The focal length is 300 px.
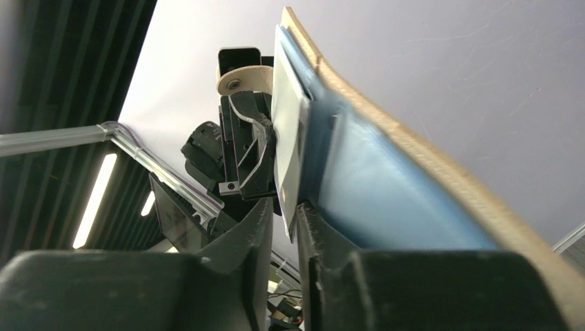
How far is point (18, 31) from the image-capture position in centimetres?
155.5

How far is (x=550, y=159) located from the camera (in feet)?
1.708

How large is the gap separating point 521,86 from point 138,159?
2.806 ft

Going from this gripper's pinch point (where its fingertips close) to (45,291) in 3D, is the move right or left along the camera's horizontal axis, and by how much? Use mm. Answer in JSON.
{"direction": "left", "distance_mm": 23}

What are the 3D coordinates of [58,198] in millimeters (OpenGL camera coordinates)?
(-1927, -248, -2467)

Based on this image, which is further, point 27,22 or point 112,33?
point 112,33

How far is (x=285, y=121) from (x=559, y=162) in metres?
0.598

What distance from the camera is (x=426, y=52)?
54.3cm

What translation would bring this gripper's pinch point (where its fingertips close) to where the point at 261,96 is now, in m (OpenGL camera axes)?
(-0.020, 0.081, -0.109)

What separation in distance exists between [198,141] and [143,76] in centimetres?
52.4

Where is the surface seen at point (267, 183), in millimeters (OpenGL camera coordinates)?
(-16, -11, -224)

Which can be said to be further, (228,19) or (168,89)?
(168,89)

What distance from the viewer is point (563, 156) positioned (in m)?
0.513

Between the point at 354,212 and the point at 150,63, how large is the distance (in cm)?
76.3

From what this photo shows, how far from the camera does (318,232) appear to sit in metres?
0.099

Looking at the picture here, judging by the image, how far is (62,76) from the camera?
1.887 metres

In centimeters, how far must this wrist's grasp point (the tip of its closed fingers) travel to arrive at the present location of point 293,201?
0.8

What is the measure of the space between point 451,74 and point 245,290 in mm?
595

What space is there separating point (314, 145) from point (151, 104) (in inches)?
29.05

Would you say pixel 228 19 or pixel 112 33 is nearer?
pixel 228 19

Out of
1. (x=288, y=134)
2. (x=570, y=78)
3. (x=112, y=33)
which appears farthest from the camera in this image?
(x=112, y=33)

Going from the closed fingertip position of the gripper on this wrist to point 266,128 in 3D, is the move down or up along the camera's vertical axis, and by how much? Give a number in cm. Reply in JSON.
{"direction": "up", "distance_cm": 4.4}

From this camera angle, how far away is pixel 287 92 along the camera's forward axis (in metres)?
0.147

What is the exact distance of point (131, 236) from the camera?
3.934 metres

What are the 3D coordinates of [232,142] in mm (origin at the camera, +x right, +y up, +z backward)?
(-50, 24, -265)

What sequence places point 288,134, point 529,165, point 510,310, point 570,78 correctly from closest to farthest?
point 510,310 → point 288,134 → point 570,78 → point 529,165

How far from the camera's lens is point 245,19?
0.621 m
